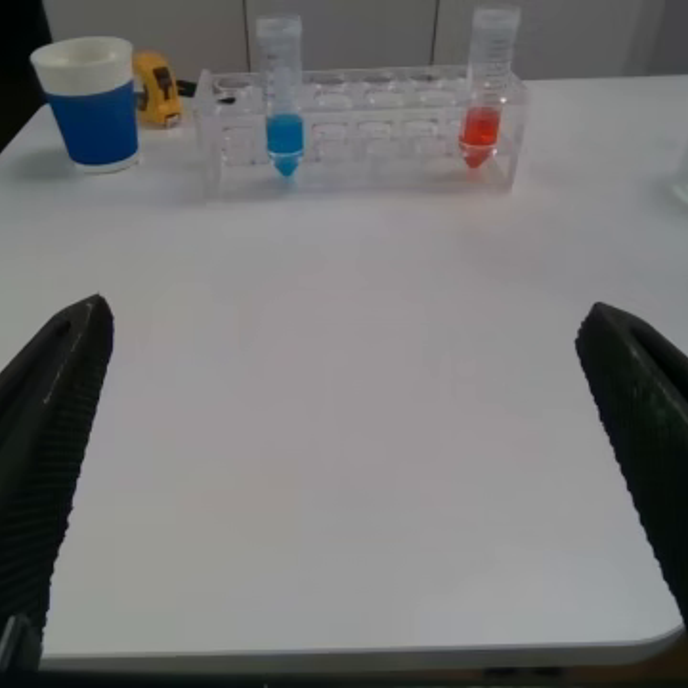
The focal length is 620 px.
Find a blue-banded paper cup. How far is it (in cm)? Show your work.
Pixel: (83, 65)
Opposite edges: (81, 39), (87, 171)
Size in pixels = √((87 - 81)² + (171 - 39)²) = 132 px
Physical size ≈ 10.6 cm
Depth = focal length · physical size / size in pixels = 620 · 10.6 / 132 = 49.8 cm
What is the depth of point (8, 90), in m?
2.896
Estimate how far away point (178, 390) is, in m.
0.316
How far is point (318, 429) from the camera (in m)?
0.292
